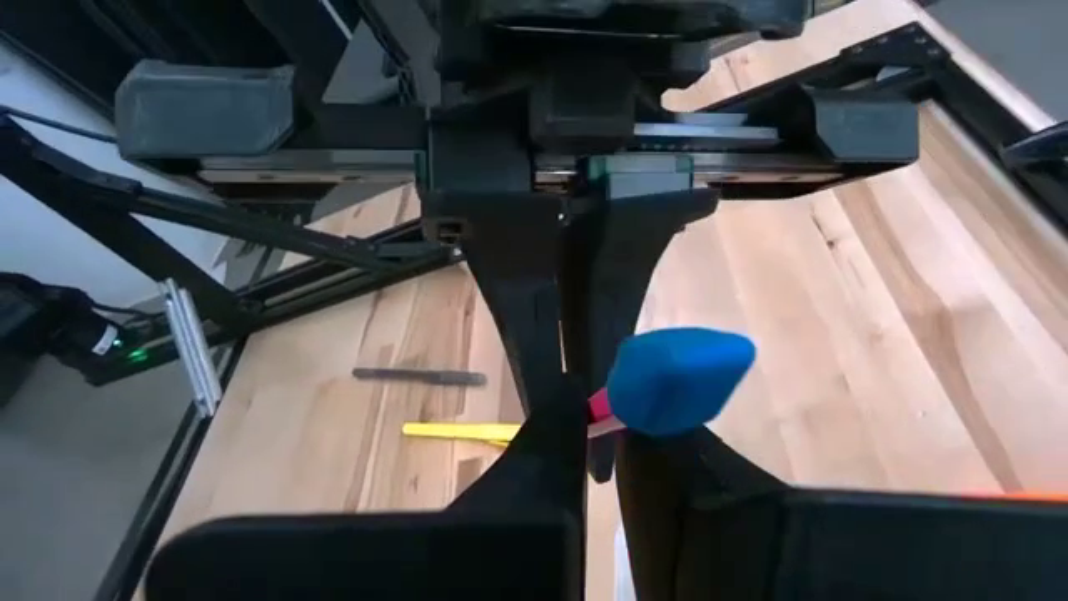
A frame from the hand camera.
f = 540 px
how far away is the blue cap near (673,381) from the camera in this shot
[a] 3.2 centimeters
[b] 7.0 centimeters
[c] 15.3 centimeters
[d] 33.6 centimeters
[b]
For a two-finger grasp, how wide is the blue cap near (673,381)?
1.8 centimeters
